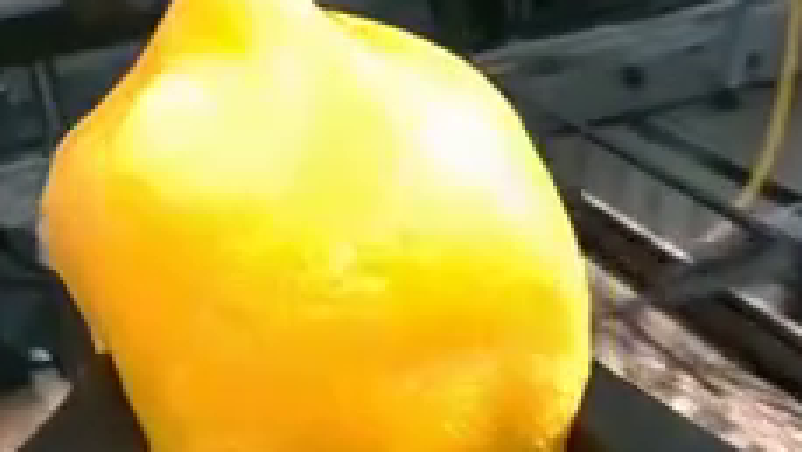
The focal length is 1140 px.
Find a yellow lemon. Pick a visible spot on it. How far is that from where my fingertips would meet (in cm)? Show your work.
Where the fingertips would meet: at (350, 393), depth ≈ 10.9 cm
Yellow lemon: at (320, 359), depth ≈ 8.5 cm
Ahead = object depth - fingertip depth = 8.5 - 10.9 = -2.4 cm
Right of the fingertips ≈ -0.5 cm
Down from the fingertips ≈ -0.7 cm
Straight-line distance = √(ahead² + right² + down²) = √((-2.4)² + (-0.5)² + (-0.7)²) = 2.5 cm
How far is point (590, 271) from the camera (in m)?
0.613
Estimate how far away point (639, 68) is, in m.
3.284
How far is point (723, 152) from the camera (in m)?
2.790
